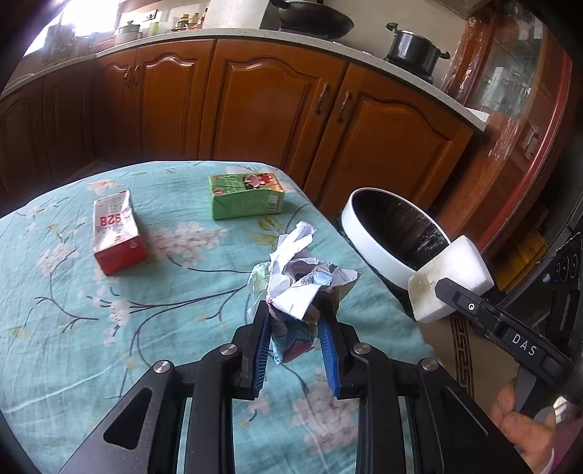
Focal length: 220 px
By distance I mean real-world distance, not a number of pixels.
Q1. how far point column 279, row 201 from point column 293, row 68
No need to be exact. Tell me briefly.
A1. ~58 cm

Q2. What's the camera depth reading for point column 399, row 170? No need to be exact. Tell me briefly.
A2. The depth is 72 cm.

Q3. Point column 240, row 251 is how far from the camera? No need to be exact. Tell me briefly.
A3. I'd say 24 cm.

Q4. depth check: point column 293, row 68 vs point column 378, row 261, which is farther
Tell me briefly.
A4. It's point column 293, row 68.

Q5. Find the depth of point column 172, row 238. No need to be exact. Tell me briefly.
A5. Roughly 23 cm.

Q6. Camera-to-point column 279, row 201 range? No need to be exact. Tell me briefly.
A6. Somewhere near 29 cm.

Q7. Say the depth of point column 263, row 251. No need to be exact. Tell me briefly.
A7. It's roughly 25 cm from the lens.

